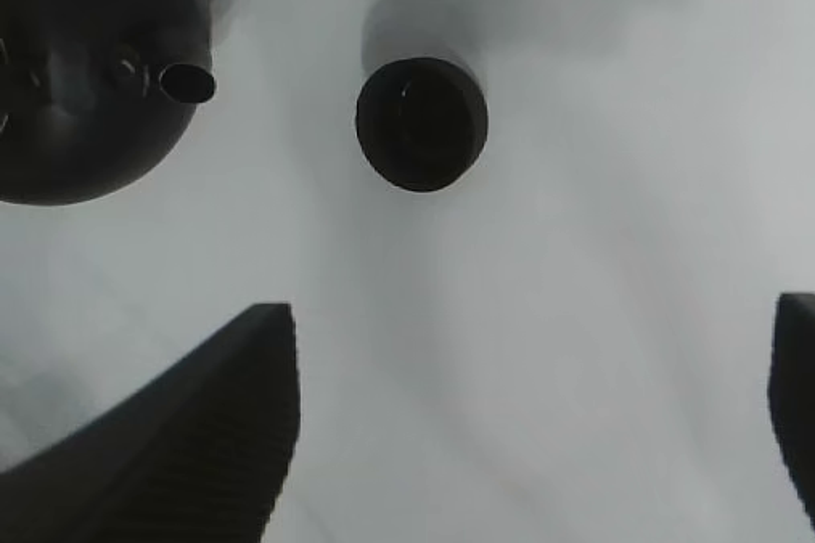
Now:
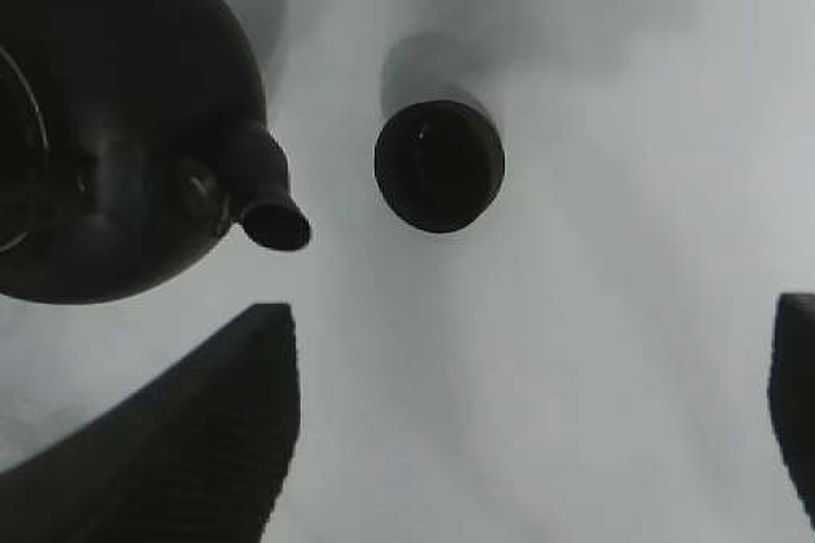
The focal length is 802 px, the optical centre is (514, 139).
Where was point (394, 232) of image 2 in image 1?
[375, 190]
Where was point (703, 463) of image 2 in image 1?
[679, 421]
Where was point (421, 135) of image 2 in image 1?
[404, 94]
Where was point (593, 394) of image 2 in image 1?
[573, 353]
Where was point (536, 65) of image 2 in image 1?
[520, 24]
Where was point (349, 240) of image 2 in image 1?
[330, 199]
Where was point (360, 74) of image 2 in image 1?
[342, 31]
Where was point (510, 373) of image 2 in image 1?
[490, 332]
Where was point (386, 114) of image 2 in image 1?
[368, 70]
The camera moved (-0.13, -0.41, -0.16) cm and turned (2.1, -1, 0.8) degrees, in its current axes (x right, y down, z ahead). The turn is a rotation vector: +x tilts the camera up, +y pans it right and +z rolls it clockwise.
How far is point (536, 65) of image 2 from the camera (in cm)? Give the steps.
Same point in image 1: (520, 24)
Lens distortion: small
Corrected for the turn = (520, 24) rotated by (-2.1, 1, -0.8) degrees = (533, 54)
Shift in y = 54 - 65 = -11 px
Pixels from centre = 54 - 139 = -85 px
Depth = (focal length * move down - pixels from centre * move ahead) / shift = (802 * (-0.41) - (-85) * (-0.16)) / (-11) = (-328.82 - 13.6) / (-11) = -342.42 / (-11) = 31.1 cm
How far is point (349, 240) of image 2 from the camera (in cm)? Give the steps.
Same point in image 1: (330, 199)
Lens distortion: small
Corrected for the turn = (330, 199) rotated by (-2.1, 1, -0.8) degrees = (345, 231)
Shift in y = 231 - 240 = -9 px, too small to triangulate
Depth by eye ≈ 34.9 cm
